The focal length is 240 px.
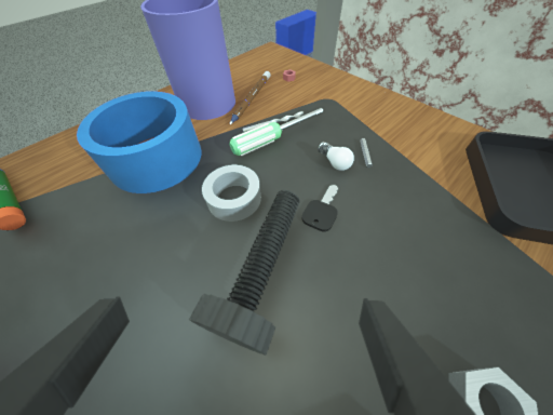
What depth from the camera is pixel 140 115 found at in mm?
257

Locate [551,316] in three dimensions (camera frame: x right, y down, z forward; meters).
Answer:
(0.183, 0.072, 0.161)

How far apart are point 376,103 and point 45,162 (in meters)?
0.389

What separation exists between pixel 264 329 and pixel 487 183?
0.738ft

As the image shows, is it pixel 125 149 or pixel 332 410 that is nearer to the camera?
pixel 332 410

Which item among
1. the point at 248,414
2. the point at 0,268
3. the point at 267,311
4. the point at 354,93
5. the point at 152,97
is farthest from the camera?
the point at 354,93

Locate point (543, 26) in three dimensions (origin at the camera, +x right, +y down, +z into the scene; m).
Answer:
(0.376, -0.254, 0.341)

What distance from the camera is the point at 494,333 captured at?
156 millimetres

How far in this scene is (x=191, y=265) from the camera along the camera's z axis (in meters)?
0.189

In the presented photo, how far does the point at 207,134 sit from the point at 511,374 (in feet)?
1.043

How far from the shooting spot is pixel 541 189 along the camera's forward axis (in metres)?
0.219

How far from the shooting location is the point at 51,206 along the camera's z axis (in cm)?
22.6

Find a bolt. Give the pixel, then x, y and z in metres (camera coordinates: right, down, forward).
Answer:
(251,284), at (-0.016, 0.047, 0.149)

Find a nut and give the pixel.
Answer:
(497,387)

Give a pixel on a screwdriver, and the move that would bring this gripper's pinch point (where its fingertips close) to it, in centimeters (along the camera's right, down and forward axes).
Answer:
(264, 135), offset (0.1, -11.6, 15.7)

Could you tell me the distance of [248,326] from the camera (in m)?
0.123

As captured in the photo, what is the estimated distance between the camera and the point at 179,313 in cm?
16.9

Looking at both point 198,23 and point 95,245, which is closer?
point 95,245

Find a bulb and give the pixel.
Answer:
(337, 156)

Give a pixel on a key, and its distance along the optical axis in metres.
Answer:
(321, 212), 0.210 metres

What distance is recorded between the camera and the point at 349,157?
0.744ft

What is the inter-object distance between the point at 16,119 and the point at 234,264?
7.945 ft
